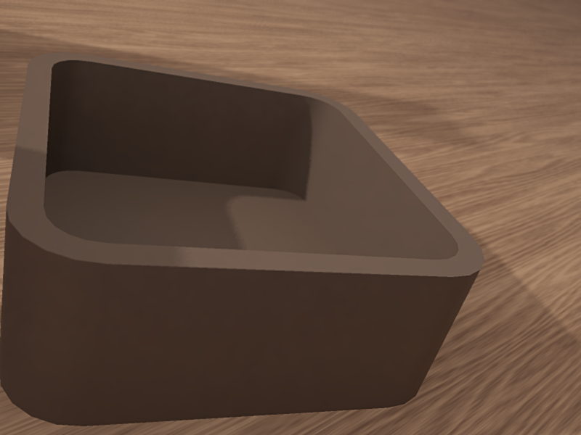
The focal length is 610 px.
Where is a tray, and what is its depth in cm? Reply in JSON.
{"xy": [209, 304], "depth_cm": 13.2}
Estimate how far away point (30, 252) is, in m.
0.119
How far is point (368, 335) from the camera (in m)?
0.153
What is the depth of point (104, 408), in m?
0.139
